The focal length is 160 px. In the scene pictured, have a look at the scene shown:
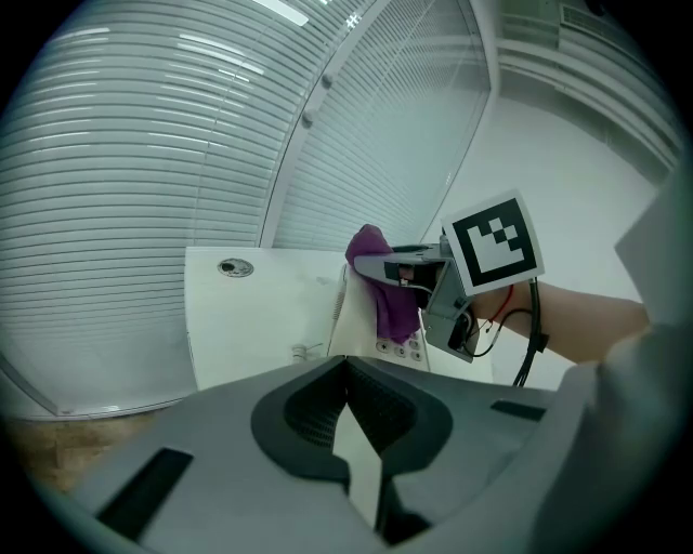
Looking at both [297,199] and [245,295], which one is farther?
[297,199]

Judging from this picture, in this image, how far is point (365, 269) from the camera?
20.7 centimetres

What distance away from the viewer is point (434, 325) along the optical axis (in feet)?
0.536

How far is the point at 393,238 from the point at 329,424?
0.920 m

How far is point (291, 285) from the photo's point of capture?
328 mm

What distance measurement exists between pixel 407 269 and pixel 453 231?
0.210ft

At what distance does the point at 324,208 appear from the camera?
1.614ft

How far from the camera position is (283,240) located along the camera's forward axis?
466mm

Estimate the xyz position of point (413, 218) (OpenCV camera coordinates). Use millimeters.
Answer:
(381, -349, 916)

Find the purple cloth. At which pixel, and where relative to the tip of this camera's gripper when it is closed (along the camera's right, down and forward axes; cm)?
(392, 297), offset (4.7, -2.6, 9.5)

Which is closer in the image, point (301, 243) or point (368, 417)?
point (368, 417)

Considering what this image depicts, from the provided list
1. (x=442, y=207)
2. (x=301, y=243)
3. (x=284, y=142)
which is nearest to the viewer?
(x=284, y=142)

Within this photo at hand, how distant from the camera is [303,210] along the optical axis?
45.0 cm

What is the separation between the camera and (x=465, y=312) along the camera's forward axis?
0.468 feet

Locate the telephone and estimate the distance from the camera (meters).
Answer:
(399, 348), 0.220 meters

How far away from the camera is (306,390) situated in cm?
6.6

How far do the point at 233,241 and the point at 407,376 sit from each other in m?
0.454

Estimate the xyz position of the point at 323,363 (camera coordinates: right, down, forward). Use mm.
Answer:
(-16, 55, 95)

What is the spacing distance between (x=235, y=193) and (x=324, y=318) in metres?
0.338
